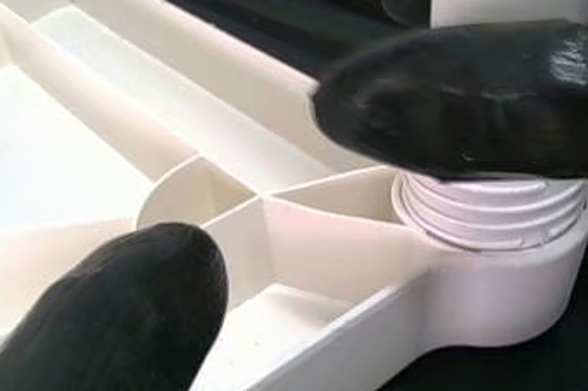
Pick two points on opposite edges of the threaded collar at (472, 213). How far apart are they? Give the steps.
Real size ≈ 4.4 cm
Edge pixels: (393, 210), (576, 217)
Size in the image = √((576 − 393)² + (217 − 210)²) = 183 px
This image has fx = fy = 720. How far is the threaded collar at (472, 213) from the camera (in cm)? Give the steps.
Distance = focal length × real size ÷ size in the image = 720 × 4.4 ÷ 183 = 17.3 cm
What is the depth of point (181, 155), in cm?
21.5
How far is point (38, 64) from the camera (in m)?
0.267
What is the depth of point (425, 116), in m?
0.123
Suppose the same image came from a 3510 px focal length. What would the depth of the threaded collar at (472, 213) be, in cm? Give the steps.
Distance = focal length × real size ÷ size in the image = 3510 × 4.4 ÷ 183 = 84.4 cm
